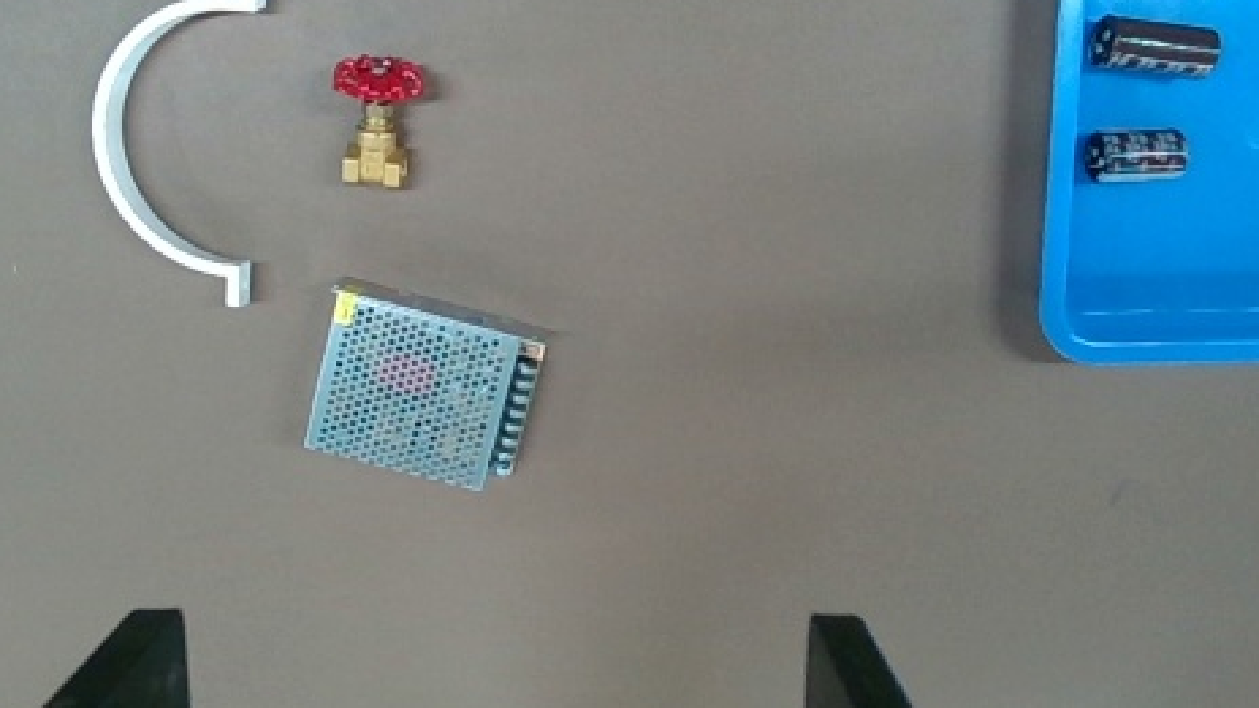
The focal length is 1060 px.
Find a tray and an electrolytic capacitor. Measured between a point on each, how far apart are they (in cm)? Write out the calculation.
Tray: at (1244, 261), depth ≈ 63.7 cm
Electrolytic capacitor: at (1130, 44), depth ≈ 58.6 cm
Difference in the image plane ≈ 15.6 cm
Depth difference = 63.7 - 58.6 = 5.1 cm
Total distance = sqrt(difference in the image plane^2 + depth difference^2) = sqrt(15.6^2 + 5.1^2) = 16.4 cm
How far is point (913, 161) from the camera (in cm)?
62.9
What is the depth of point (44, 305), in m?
0.65
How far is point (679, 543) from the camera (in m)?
0.68
